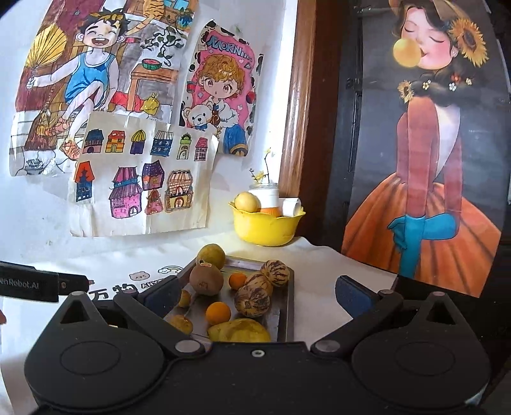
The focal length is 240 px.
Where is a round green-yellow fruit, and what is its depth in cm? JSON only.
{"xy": [211, 255], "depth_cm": 43.7}
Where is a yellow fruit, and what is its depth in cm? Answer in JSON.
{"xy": [247, 202], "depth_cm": 58.2}
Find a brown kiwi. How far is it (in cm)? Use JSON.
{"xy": [206, 281], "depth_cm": 35.5}
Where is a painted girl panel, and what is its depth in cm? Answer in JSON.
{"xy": [431, 192], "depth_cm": 63.6}
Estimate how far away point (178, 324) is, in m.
0.26
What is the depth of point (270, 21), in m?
0.62
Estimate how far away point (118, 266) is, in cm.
40.8
